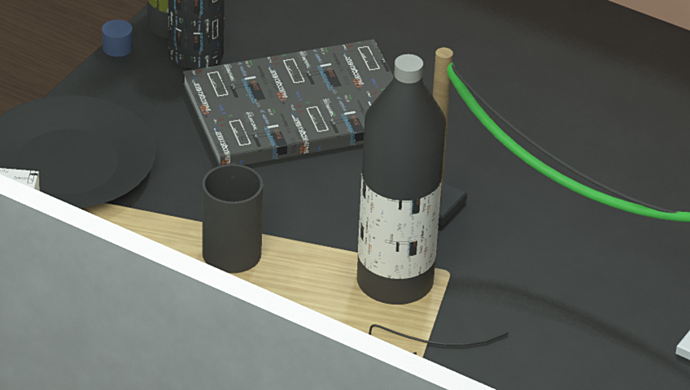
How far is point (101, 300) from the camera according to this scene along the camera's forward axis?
235.3 centimetres

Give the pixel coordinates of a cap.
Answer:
[117,37]

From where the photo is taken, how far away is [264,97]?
3.32m

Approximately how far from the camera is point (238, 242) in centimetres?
307.5

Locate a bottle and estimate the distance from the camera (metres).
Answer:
(400, 188), 2.962 metres

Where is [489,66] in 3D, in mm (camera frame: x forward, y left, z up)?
(3413, -180, 161)

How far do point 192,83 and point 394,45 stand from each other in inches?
10.78

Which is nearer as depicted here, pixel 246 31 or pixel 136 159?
pixel 136 159

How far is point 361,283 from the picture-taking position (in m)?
3.08

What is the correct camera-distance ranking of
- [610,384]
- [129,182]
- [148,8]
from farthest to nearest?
[148,8] → [129,182] → [610,384]

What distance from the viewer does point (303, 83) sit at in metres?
3.34

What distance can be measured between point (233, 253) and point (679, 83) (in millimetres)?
658

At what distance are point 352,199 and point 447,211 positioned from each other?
11.6cm

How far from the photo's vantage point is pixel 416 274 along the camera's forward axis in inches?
120.10

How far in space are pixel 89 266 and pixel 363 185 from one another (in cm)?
71.1

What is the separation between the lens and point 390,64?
11.181ft

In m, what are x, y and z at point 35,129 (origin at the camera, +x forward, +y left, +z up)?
(3.274, 0.370, 0.078)

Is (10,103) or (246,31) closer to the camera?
(246,31)

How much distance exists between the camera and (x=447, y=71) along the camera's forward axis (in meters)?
3.07
